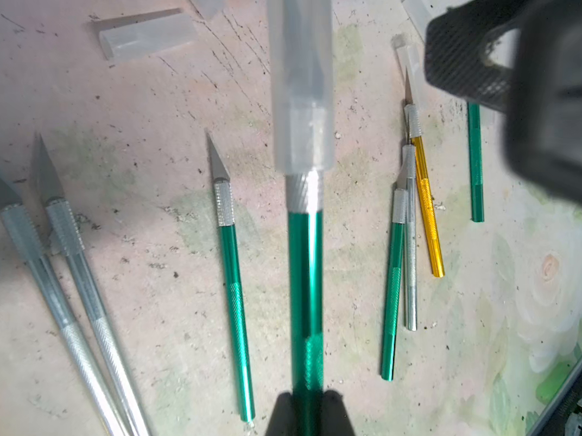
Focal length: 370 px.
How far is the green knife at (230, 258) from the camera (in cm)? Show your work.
Physical size ≈ 12.6 cm
Opposite edges: (218, 153), (249, 422)
Apparent size = √((249 - 218)² + (422 - 153)²) = 271 px
Distance from the camera = focal length · physical size / apparent size = 370 · 12.6 / 271 = 17.2 cm
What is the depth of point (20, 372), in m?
0.14
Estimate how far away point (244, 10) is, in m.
0.18
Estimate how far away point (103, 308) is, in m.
0.15
